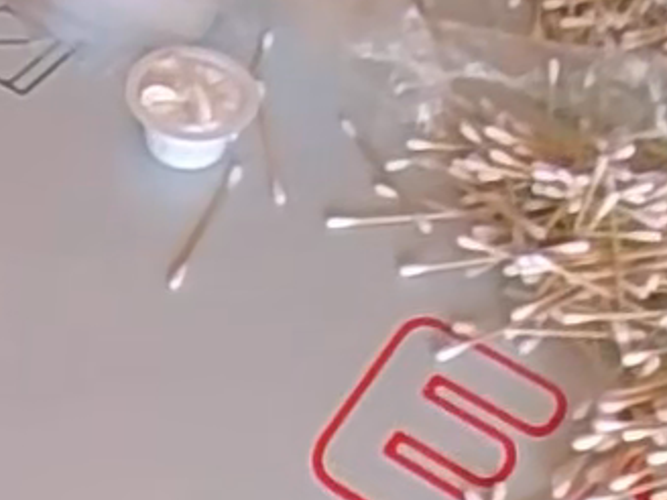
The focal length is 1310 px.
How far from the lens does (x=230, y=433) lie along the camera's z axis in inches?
18.51

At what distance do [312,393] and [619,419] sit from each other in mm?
108

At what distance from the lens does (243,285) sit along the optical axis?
51.3 cm

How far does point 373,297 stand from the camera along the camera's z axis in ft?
1.707

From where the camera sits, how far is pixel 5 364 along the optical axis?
0.472 m

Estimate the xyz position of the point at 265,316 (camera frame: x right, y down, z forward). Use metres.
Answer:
(-0.027, 0.025, 0.506)

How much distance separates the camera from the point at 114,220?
0.518 metres

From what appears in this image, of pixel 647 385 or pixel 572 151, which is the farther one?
pixel 572 151

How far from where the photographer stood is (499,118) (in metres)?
0.567

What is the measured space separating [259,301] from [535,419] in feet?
0.364

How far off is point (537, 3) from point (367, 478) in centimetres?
27.7

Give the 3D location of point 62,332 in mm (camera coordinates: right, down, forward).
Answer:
(-102, 31, 484)

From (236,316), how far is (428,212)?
0.327ft

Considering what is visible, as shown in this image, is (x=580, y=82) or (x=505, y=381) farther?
(x=580, y=82)

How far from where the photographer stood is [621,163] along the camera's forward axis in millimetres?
534

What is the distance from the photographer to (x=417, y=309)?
0.522m

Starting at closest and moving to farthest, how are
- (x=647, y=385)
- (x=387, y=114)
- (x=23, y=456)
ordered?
(x=23, y=456)
(x=647, y=385)
(x=387, y=114)

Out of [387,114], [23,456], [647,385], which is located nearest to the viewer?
[23,456]

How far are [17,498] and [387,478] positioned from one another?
130 mm

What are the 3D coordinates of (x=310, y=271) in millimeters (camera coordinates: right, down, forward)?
(-10, 8, 522)

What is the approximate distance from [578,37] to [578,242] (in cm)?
13.9

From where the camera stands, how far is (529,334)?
51.8 cm
